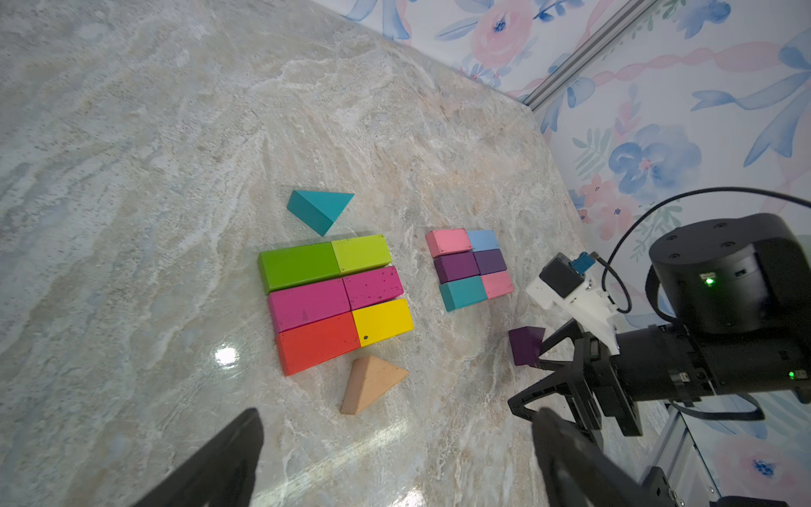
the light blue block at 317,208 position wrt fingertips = 71 mm left, 13 mm up, 175 mm forward
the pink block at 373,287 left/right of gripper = left
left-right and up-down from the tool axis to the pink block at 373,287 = 24 mm left, 55 mm down
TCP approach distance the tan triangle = 96 mm
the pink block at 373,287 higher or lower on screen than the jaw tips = higher
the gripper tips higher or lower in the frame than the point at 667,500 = higher
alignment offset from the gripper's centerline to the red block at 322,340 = 60 mm left, 66 mm down
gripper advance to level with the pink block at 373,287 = 162 mm
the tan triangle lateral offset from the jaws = 18 mm left
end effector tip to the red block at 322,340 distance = 141 mm
